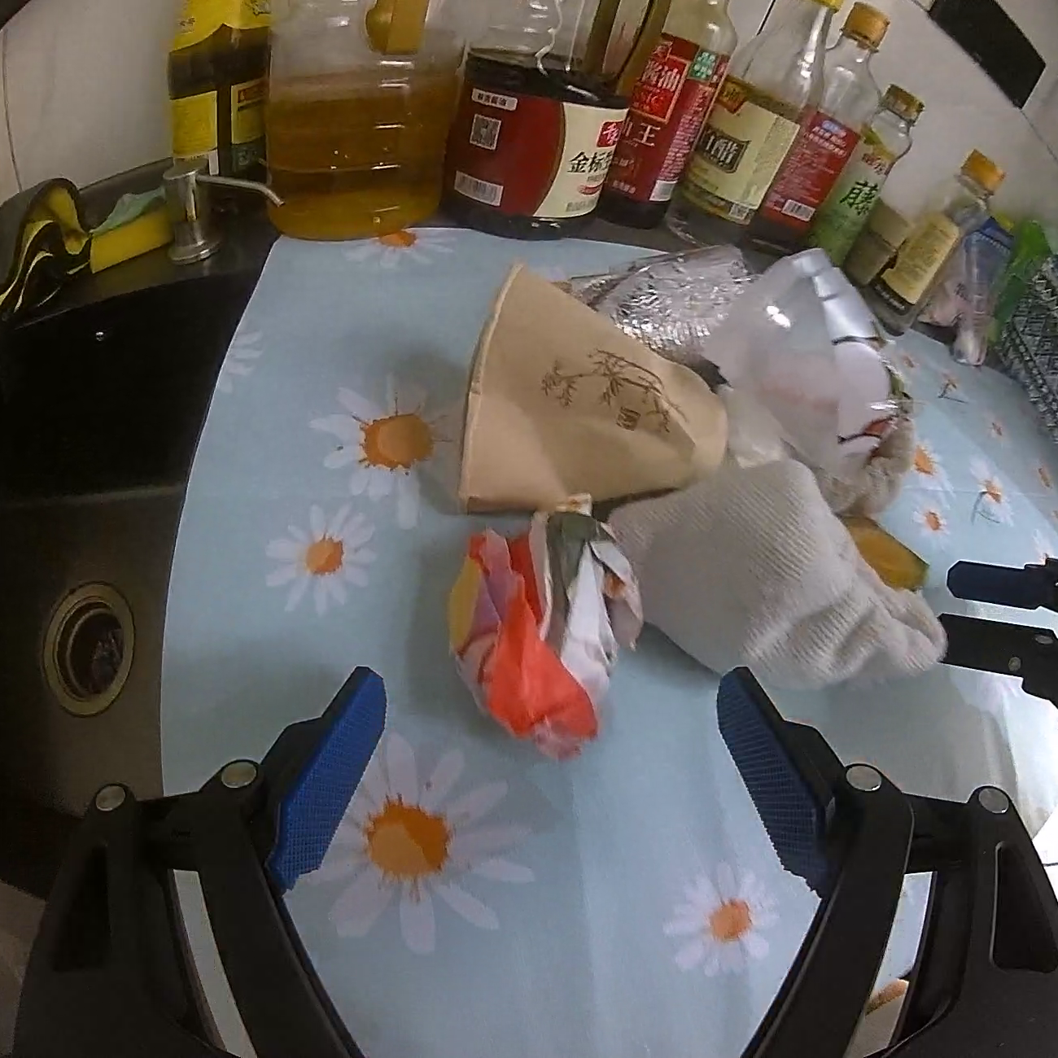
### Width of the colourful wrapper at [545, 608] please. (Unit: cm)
5.0 centimeters.

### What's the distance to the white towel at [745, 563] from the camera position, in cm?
12.0 centimeters.

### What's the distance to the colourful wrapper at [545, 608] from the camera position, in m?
0.116 meters.

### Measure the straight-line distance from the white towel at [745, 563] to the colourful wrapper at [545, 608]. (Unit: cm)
5.1 centimeters.

